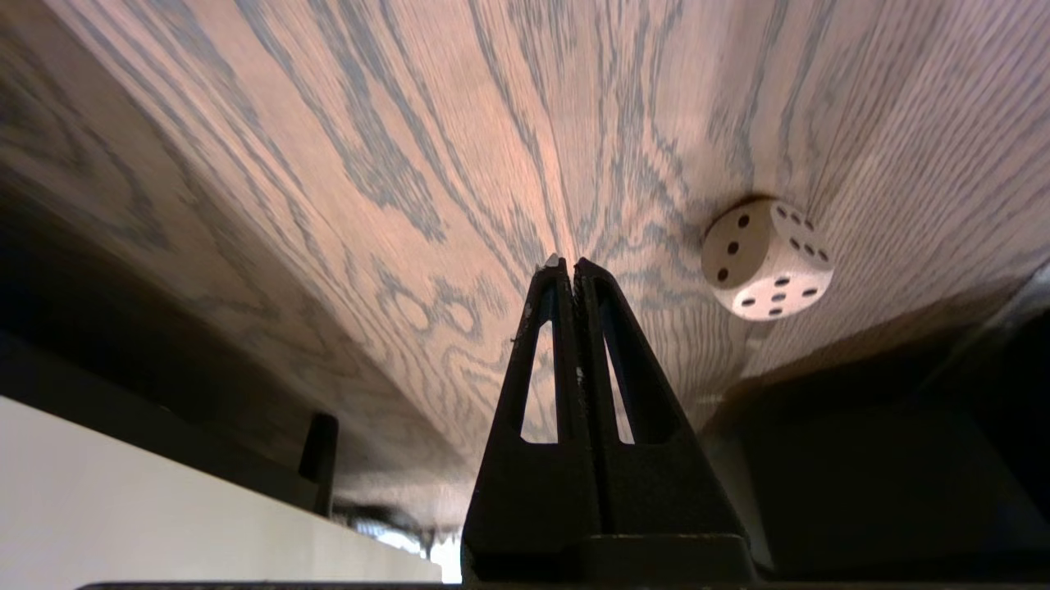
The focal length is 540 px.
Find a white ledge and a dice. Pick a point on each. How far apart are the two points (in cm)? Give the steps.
White ledge: at (163, 501), depth ≈ 25.4 cm
Dice: at (768, 259), depth ≈ 25.9 cm
Gap in the image plane ≈ 31.3 cm
Depth gap = 25.9 - 25.4 = 0.5 cm
Distance = √(gap in the image plane² + depth gap²) = √(31.3² + 0.5²) = 31.3 cm
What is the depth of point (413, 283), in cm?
33.9
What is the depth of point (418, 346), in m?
0.414
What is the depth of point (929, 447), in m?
0.390
